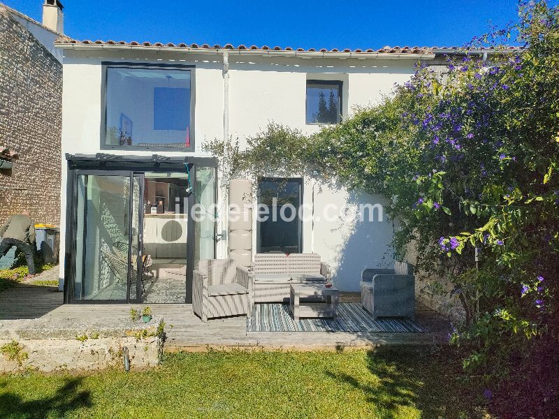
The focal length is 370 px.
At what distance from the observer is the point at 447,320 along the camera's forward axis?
6715 millimetres

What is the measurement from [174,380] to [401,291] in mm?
4076

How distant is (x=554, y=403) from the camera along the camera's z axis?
3.43 m

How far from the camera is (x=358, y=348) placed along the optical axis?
541 cm

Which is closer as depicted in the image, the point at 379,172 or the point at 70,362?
the point at 70,362

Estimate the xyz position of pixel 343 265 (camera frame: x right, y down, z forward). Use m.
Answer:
(1.57, 1.38, 9.12)

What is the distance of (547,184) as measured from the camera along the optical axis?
3.38m

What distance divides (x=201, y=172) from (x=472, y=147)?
18.8ft

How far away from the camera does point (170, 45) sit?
8.35 meters

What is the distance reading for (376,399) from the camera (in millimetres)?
4051

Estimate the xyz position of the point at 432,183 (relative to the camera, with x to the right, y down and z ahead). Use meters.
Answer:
(1.42, -0.24, 3.43)

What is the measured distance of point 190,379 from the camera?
4445 mm

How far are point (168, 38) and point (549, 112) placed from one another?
7.96 metres

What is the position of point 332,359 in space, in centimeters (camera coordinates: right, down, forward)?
(73, 206, 507)

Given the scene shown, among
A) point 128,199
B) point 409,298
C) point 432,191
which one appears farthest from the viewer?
point 128,199

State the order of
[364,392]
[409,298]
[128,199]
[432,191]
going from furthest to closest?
1. [128,199]
2. [409,298]
3. [364,392]
4. [432,191]

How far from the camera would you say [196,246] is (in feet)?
26.5

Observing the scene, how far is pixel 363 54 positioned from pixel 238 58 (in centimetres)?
297

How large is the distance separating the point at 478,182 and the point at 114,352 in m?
4.72

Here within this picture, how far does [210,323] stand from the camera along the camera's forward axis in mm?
6430

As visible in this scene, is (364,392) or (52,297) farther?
(52,297)

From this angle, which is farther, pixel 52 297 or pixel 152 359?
pixel 52 297

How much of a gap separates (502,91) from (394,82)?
229 inches
